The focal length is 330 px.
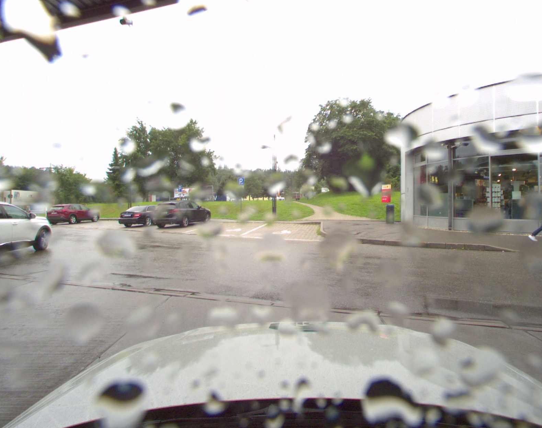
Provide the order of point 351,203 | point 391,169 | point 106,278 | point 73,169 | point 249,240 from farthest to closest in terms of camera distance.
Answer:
point 73,169, point 391,169, point 351,203, point 249,240, point 106,278

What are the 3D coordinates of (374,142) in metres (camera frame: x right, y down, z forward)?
(15.42, -10.46, 48.13)

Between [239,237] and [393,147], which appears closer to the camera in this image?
[239,237]

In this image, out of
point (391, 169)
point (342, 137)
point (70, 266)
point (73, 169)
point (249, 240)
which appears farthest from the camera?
point (73, 169)

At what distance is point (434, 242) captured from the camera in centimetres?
971

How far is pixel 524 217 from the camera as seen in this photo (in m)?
11.7

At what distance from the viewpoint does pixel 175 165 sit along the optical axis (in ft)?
192

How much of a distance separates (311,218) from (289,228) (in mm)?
5687

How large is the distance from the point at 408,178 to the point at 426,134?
2.79 m

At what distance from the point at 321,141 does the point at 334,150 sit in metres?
3.42

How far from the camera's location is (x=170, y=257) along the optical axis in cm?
941

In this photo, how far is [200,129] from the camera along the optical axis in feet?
179

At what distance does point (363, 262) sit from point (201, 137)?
5075 centimetres

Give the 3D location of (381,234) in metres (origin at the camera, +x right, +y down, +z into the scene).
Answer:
(3.98, 0.73, 11.84)

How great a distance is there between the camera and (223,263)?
820 centimetres

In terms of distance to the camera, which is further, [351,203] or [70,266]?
[351,203]

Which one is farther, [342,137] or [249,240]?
[342,137]

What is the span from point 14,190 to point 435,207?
78.2m

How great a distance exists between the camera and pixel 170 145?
61521 millimetres

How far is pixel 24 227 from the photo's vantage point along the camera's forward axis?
1035cm

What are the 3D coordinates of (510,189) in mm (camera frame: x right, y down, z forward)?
(10488, -1043, 13887)

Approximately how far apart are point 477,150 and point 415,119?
10.9 ft

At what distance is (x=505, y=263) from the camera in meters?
7.28
